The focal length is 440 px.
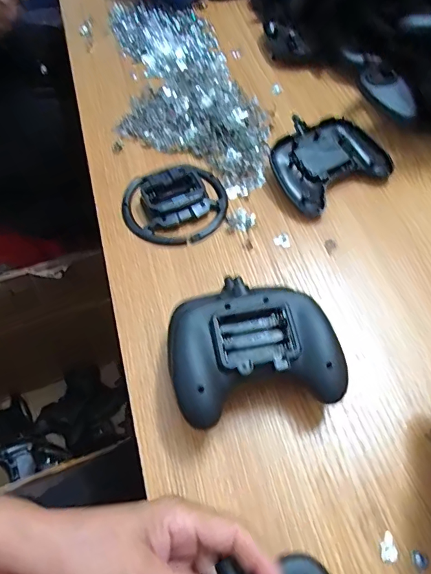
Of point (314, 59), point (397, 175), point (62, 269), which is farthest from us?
point (62, 269)

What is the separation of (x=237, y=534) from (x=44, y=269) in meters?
0.61

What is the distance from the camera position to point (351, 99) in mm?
542

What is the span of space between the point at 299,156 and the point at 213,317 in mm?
229

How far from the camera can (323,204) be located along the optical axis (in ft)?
1.44

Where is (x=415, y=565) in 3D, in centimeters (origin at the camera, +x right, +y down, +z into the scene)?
(13.1, 18.3, 29.3)

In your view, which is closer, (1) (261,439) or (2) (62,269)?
(1) (261,439)

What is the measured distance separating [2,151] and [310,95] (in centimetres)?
39.9

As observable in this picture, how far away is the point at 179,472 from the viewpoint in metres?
0.32

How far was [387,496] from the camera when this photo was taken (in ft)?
1.04

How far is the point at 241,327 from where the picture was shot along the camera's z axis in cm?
32.4

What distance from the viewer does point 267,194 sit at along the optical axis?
0.46 m

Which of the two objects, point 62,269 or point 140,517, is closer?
point 140,517

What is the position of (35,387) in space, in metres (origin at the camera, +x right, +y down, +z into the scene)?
(-0.425, 0.238, 1.052)

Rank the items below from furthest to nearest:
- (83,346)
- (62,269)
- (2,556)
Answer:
(83,346) > (62,269) > (2,556)

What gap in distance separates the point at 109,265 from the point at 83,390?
743 millimetres

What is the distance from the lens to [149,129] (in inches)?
19.63

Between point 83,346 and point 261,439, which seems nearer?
point 261,439

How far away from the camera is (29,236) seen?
0.75 metres

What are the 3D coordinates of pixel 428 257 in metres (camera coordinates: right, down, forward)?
(0.199, -0.027, 0.415)

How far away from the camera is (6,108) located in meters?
0.57

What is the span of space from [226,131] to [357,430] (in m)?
0.33

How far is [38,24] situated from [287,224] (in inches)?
19.07
